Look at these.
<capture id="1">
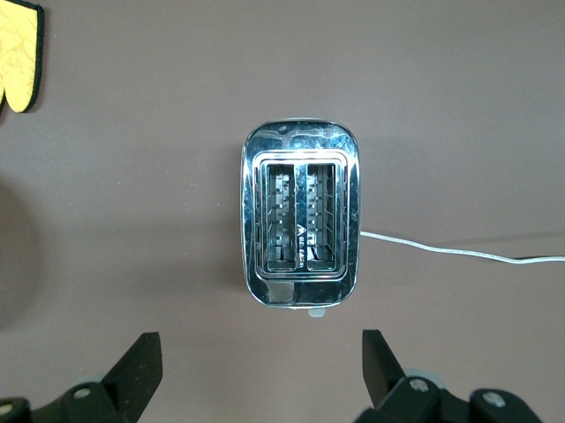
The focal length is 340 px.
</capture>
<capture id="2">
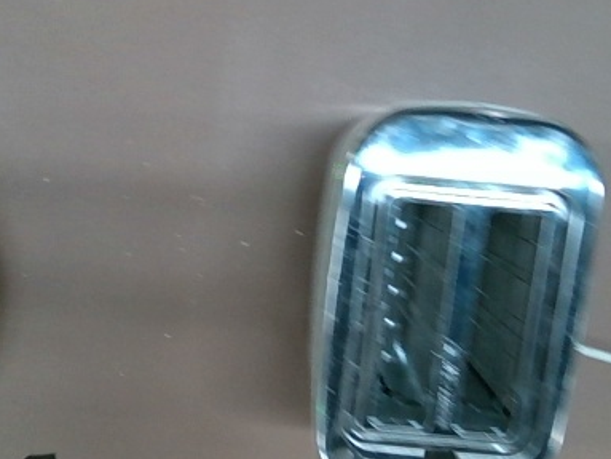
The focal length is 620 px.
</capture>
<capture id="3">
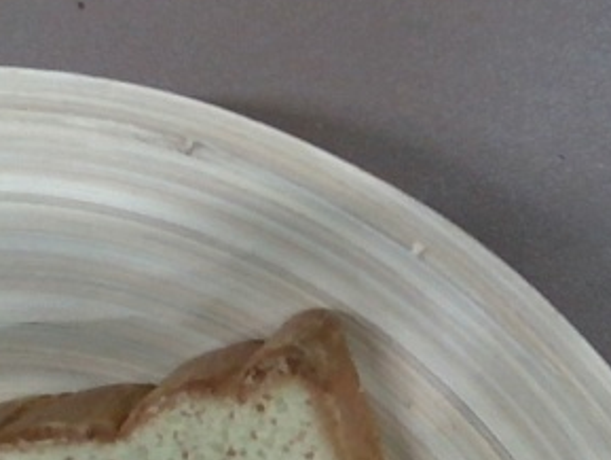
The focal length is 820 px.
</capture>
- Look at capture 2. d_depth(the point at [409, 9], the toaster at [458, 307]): 140 mm.
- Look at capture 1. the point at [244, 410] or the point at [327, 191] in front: The point at [327, 191].
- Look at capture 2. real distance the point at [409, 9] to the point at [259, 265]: 248 mm.
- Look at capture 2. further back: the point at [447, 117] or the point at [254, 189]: The point at [254, 189].
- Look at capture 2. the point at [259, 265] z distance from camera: 541 mm.
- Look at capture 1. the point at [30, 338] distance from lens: 642 mm.
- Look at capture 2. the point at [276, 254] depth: 540 mm.
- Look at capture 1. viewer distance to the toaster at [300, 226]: 448 mm.
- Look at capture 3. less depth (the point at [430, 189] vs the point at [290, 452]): The point at [290, 452].
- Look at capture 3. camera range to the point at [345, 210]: 142 mm.
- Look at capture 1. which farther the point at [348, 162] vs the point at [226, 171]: The point at [226, 171].
